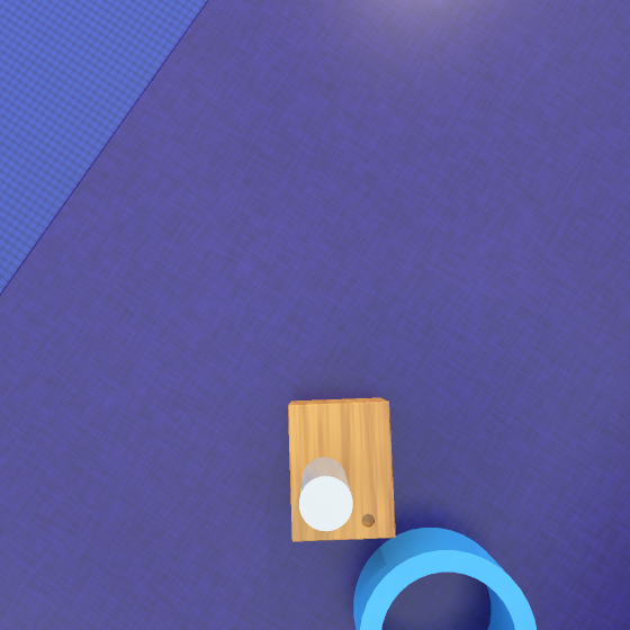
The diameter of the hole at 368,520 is 7 mm.
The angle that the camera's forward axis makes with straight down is 5°.
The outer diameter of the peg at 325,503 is 25 mm.
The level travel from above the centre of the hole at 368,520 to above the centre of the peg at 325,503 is 34 mm.
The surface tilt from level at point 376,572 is 90°.
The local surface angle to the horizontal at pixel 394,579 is 0°.
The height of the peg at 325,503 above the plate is 60 mm.
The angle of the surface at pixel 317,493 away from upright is 90°.
